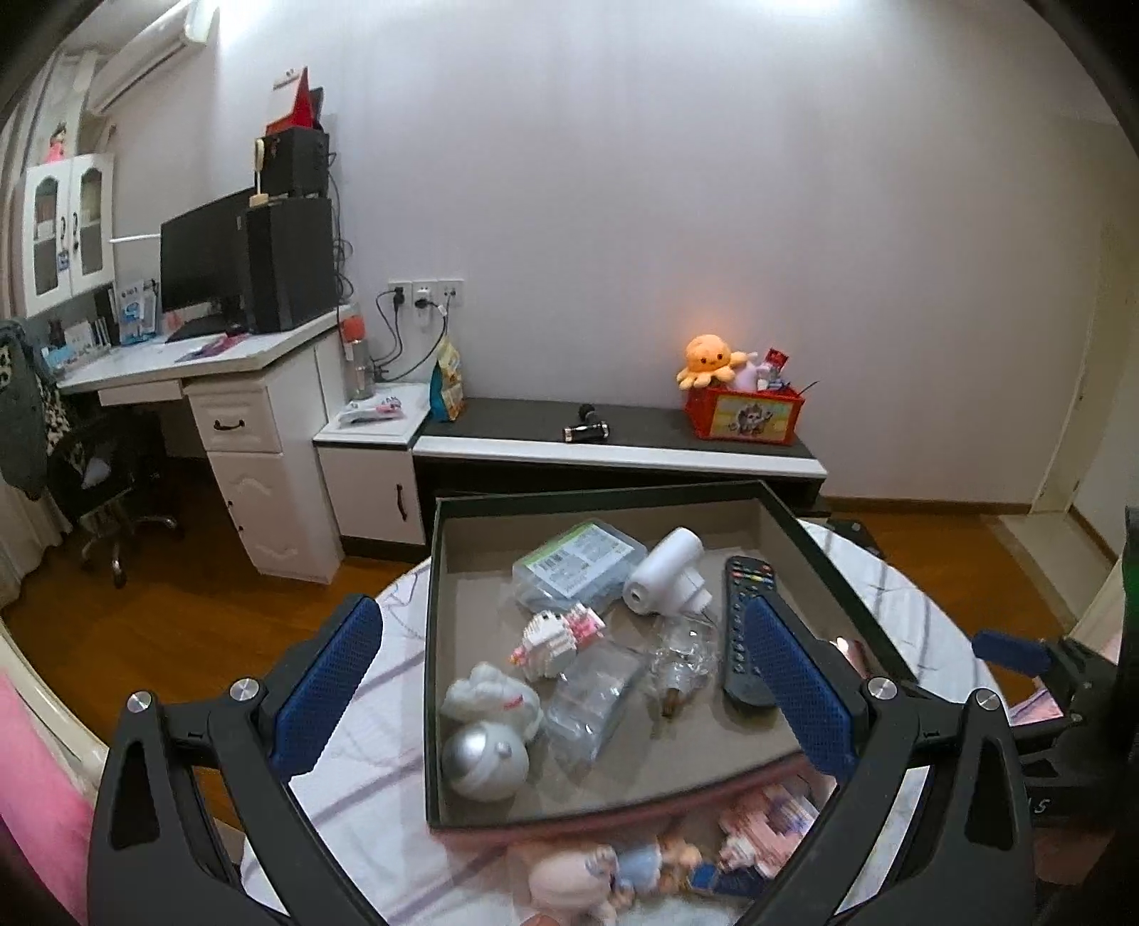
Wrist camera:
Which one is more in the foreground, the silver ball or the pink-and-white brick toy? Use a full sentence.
Of the silver ball and the pink-and-white brick toy, the one in front from the camera's view is the silver ball.

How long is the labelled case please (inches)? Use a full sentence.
From one end to the other, the labelled case is roughly 3.8 inches.

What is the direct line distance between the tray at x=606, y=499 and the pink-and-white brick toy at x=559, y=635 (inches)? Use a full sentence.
Between the tray and the pink-and-white brick toy, the distance is 5.3 inches.

